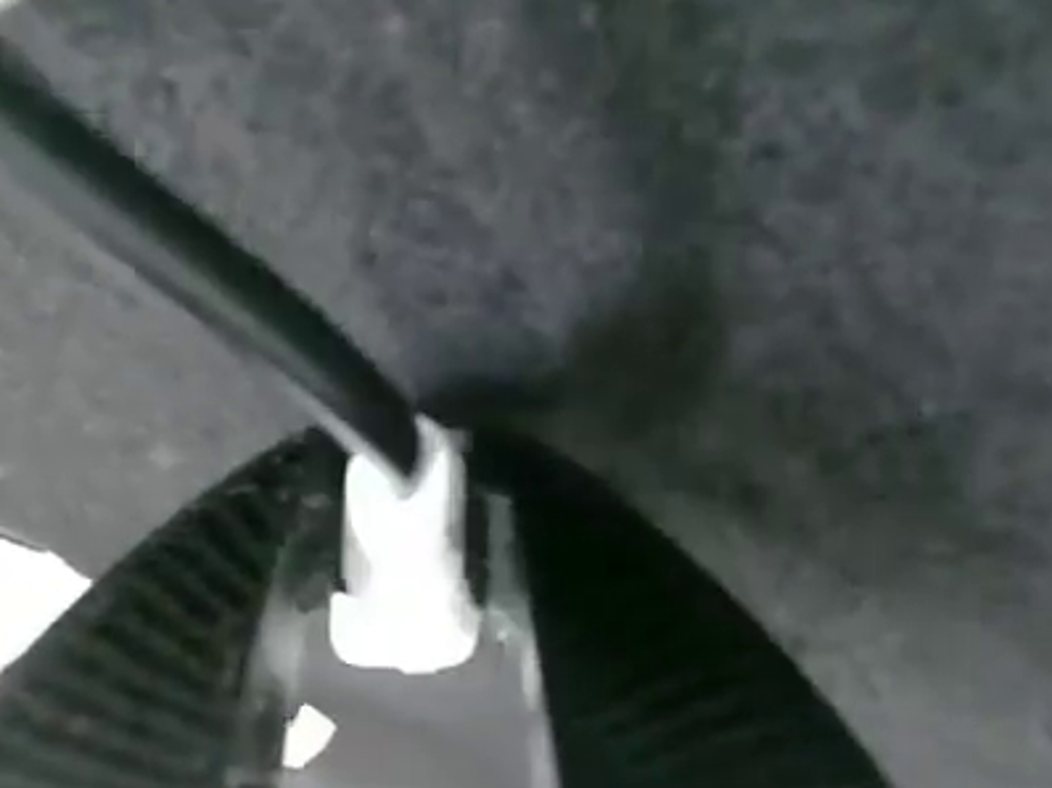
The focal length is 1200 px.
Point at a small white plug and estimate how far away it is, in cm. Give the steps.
Location: (405, 583)
Opposite edges: (344, 546), (466, 546)
Size in the image = 466 - 344 = 122 px
True size ~ 1.2 cm
Distance from the camera = focal length * true size / size in the image = 1200 * 1.2 / 122 = 11.8 cm
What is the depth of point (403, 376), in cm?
12.5
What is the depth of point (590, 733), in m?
0.091
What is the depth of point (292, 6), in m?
0.090
